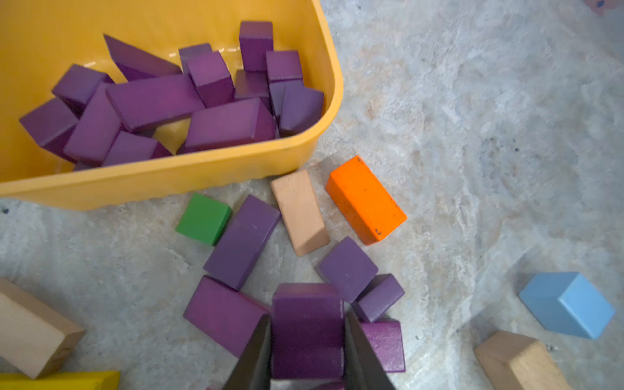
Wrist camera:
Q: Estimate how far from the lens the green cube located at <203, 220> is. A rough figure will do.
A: I'd say 16 cm.
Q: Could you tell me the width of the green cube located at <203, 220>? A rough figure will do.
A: Around 3 cm across.
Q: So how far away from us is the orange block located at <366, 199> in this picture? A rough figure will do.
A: Approximately 16 cm.
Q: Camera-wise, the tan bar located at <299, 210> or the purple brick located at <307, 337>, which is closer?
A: Pretty sure it's the purple brick.
